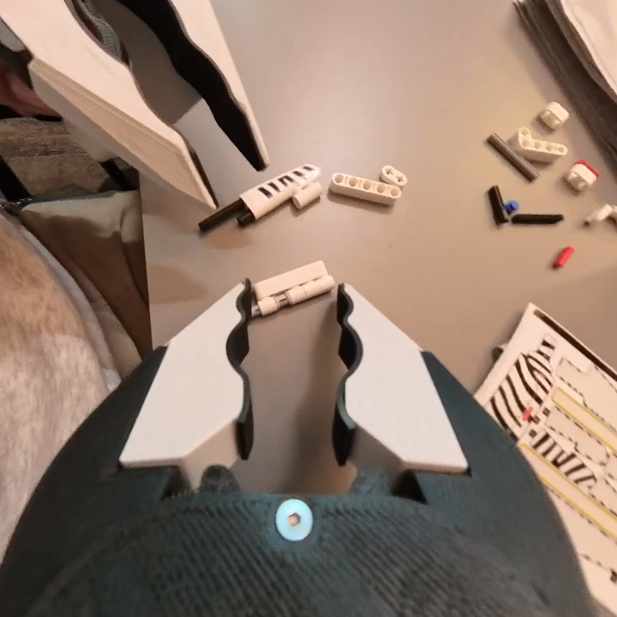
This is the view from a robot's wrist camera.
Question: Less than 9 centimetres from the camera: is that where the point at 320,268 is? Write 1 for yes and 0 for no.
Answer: 0

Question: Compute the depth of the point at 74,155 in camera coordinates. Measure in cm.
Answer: About 86.5 centimetres.

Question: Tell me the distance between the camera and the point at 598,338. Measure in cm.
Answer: About 18.0 centimetres.

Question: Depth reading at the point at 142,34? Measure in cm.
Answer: About 12.2 centimetres.

